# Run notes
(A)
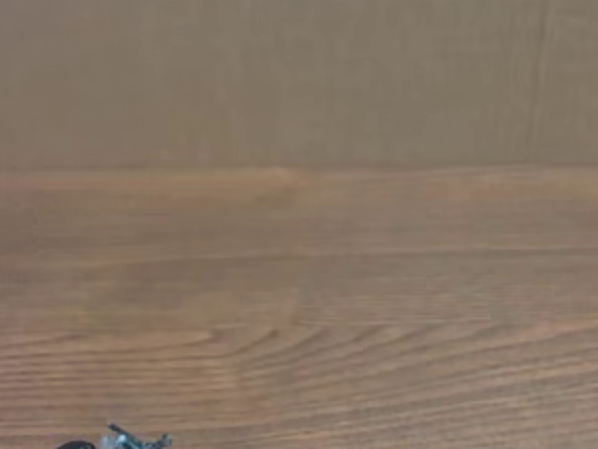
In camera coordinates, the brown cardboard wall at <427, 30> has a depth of 22.4 inches.
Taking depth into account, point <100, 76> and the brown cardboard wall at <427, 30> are 11.5 inches apart.
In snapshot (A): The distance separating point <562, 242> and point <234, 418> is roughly 11.1 inches.
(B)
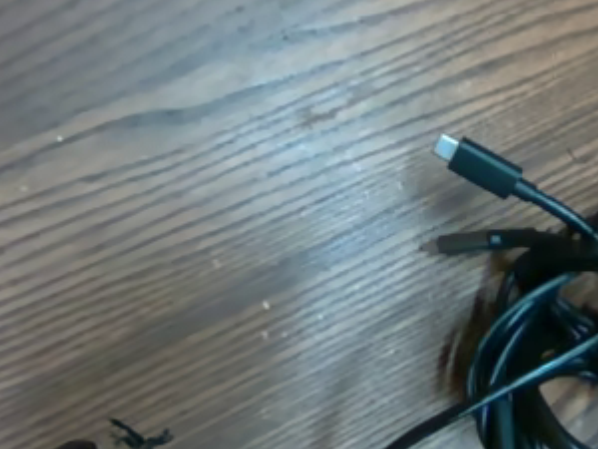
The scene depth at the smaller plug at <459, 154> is 8.0 inches.
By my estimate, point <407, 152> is 9.6 inches from the camera.
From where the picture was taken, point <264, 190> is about 9.4 inches away.
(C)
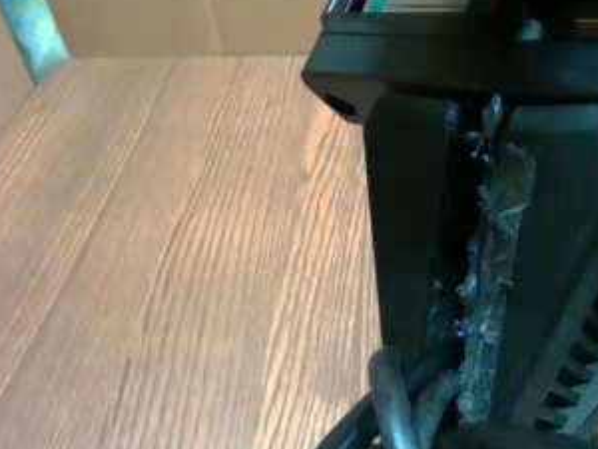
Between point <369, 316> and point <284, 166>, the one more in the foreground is point <369, 316>.
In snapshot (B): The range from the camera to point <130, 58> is 9.4 inches.
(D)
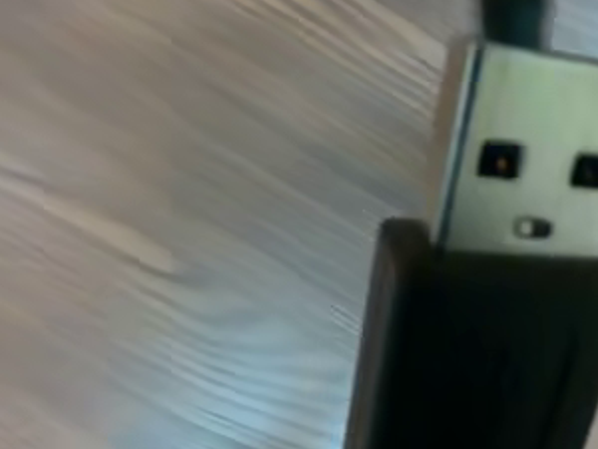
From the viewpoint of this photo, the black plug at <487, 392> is 2.7 inches away.
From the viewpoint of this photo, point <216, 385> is 14.2 inches away.
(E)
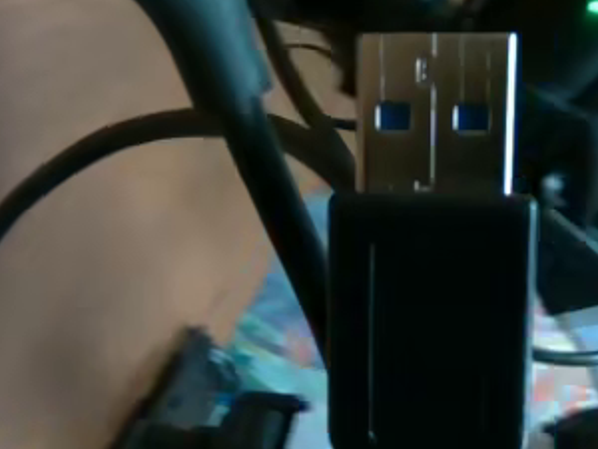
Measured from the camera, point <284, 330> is 48.8 inches away.
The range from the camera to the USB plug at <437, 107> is 2.8 inches.
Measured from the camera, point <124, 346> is 23.9 inches away.
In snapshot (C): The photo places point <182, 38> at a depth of 37.1 inches.
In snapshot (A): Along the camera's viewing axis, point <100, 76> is 24.5 inches out.
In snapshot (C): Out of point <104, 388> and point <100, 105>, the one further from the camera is point <100, 105>.
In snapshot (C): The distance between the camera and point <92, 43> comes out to 38.2 inches.
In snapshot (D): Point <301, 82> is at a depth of 12.5 inches.
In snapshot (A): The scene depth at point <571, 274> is 17.0 inches.
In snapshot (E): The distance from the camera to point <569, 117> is 10.0 inches.
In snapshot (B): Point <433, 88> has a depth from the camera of 9.6 inches.
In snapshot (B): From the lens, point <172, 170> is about 9.4 inches away.
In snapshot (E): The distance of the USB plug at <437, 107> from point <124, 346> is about 22.5 inches.
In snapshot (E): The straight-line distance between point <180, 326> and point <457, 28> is 19.0 inches.
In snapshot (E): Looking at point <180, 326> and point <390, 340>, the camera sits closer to point <390, 340>.
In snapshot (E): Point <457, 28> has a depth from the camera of 10.5 inches.
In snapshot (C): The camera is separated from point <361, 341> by 21.9 inches.
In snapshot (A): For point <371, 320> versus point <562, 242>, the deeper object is point <562, 242>.
